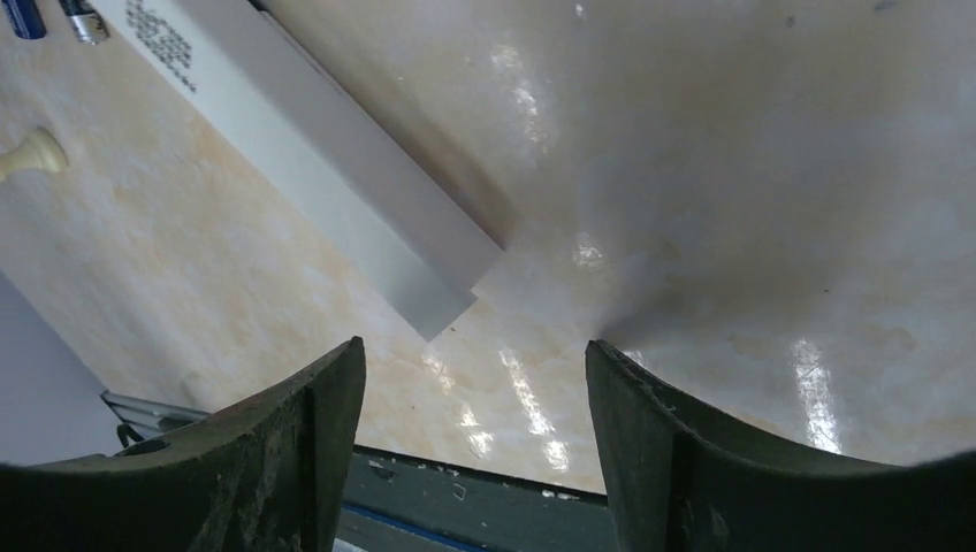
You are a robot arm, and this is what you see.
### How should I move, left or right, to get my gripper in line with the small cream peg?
Left

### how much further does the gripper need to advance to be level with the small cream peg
150 millimetres

